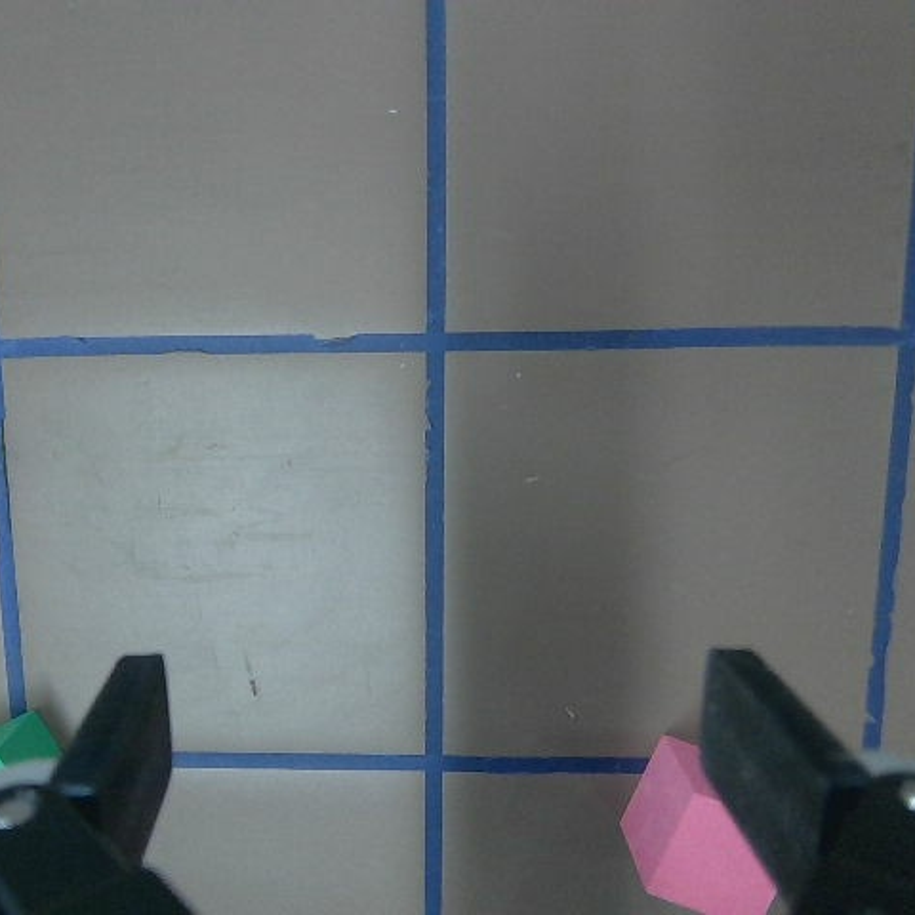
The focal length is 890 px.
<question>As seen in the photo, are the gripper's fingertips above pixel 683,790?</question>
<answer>Yes.</answer>
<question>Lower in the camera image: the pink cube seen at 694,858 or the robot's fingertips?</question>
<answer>The pink cube seen at 694,858.</answer>
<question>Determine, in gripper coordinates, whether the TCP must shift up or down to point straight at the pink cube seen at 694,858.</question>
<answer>Down.</answer>
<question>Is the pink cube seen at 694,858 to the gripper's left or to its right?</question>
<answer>Right.</answer>
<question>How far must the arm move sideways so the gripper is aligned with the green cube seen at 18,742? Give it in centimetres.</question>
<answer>21.3 cm left.</answer>
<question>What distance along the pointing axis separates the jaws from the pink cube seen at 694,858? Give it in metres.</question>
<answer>About 0.243 m.</answer>
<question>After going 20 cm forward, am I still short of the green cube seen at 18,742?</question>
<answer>Yes.</answer>
